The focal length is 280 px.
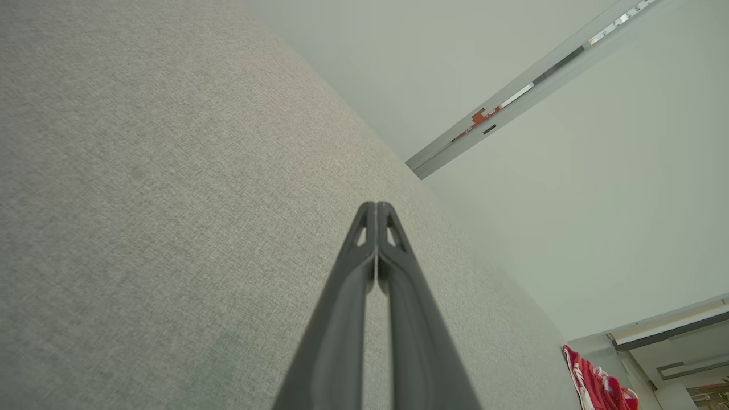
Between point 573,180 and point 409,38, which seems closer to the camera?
point 409,38

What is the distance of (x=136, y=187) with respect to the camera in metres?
0.16

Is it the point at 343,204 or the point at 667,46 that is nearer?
the point at 343,204

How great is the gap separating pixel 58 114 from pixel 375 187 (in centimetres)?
27.4

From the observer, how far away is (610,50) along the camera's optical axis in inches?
22.49

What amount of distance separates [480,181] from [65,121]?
32.34 inches

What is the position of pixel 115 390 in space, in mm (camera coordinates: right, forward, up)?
(-111, 117, -87)

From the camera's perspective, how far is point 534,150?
0.72 metres

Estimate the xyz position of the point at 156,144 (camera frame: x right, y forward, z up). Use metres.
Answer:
(-0.138, 0.182, 0.035)

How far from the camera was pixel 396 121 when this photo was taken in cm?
75.3

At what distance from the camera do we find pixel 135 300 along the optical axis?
136 mm

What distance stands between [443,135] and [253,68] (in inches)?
21.95

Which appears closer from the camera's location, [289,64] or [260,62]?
[260,62]

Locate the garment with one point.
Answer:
[594, 385]

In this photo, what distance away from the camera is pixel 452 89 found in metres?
0.68

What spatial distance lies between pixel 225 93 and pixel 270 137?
0.06 metres

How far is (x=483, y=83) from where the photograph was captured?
0.66 m

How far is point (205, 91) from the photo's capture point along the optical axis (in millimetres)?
237
